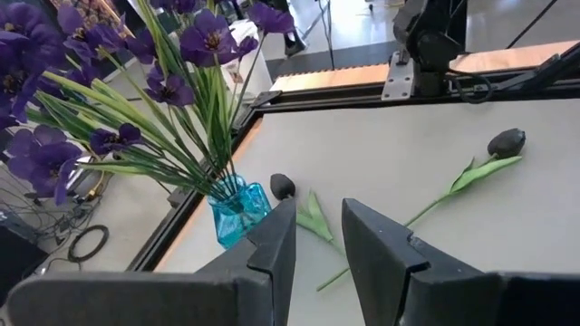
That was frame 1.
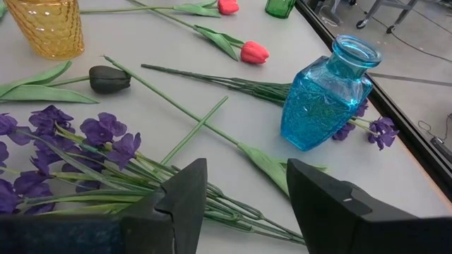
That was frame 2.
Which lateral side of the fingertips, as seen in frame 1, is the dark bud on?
right

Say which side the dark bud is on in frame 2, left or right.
left

